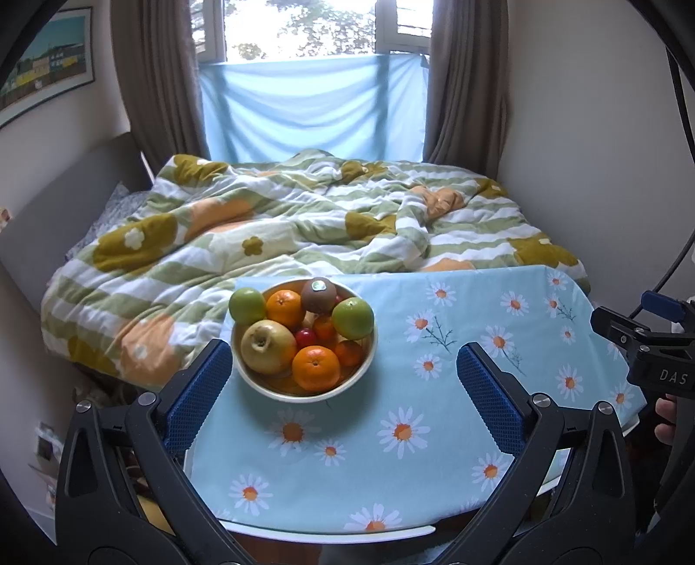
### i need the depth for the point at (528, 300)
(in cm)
41.7 centimeters

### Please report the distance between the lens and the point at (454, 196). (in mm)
992 millimeters

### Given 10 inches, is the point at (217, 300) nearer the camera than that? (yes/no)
no

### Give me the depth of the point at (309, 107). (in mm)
1317 millimeters

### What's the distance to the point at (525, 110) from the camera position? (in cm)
93.1 centimeters

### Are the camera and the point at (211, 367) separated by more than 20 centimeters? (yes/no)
no

